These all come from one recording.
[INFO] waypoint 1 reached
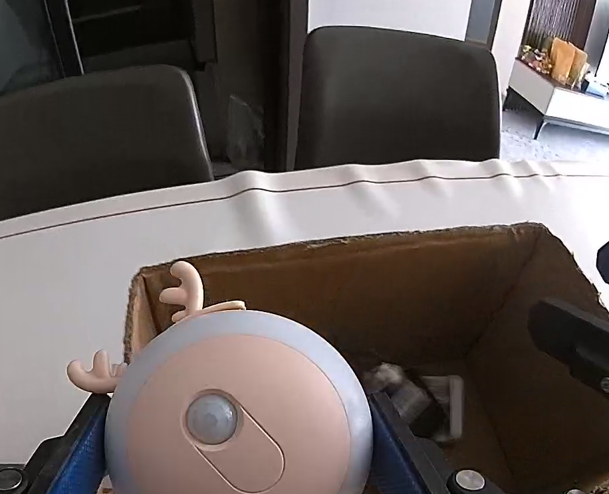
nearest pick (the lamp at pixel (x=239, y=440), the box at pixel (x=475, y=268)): the lamp
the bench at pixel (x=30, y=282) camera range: 342 mm
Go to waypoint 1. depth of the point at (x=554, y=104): 2094 mm
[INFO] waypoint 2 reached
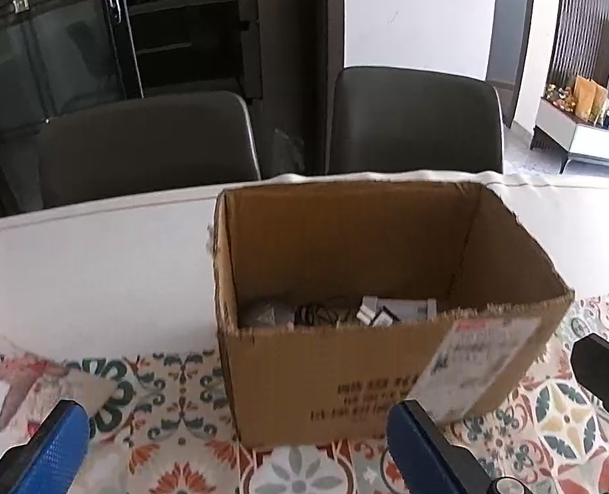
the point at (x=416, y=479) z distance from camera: 90 mm
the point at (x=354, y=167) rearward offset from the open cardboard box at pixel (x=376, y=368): 575 mm
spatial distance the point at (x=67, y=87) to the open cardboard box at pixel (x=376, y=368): 1518 mm
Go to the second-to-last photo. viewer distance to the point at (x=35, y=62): 1020 mm
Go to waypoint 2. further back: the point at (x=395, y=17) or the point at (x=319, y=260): the point at (x=395, y=17)
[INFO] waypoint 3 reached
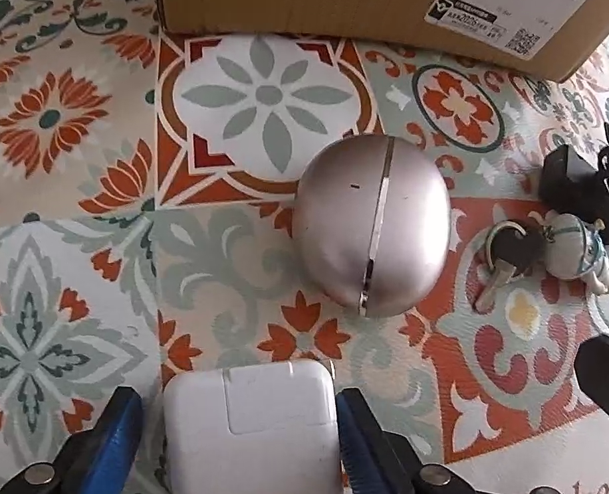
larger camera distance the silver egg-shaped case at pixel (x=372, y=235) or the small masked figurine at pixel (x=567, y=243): the small masked figurine
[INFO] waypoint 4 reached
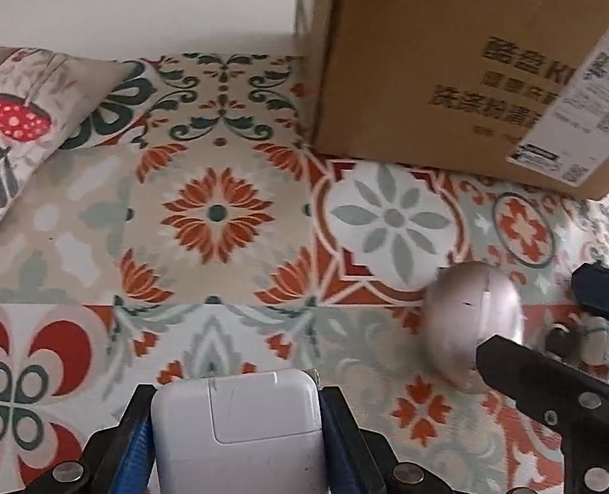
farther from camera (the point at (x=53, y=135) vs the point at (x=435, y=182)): the point at (x=435, y=182)
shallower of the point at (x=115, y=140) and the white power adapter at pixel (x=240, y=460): the white power adapter at pixel (x=240, y=460)
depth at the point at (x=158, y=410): 90 mm
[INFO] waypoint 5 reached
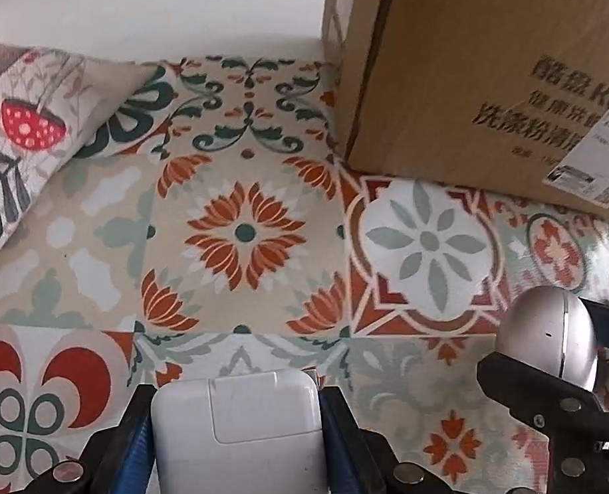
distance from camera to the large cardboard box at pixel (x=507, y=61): 144 mm
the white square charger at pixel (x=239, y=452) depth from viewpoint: 88 mm
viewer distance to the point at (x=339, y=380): 165 mm
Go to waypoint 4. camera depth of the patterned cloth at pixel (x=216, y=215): 203 mm
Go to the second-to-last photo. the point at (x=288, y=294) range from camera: 188 mm
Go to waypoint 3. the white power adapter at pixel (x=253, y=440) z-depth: 91 mm
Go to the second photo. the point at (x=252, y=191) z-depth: 320 mm
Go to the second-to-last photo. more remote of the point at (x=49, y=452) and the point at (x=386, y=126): the point at (x=386, y=126)
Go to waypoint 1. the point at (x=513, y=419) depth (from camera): 253 mm
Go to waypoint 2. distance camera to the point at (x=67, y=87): 1253 mm
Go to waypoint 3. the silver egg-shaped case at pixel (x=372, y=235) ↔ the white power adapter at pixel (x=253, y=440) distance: 65 mm
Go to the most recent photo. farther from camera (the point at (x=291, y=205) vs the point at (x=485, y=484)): the point at (x=291, y=205)
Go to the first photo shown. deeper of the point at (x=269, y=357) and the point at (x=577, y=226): the point at (x=577, y=226)
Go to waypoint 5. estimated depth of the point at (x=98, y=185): 196 mm
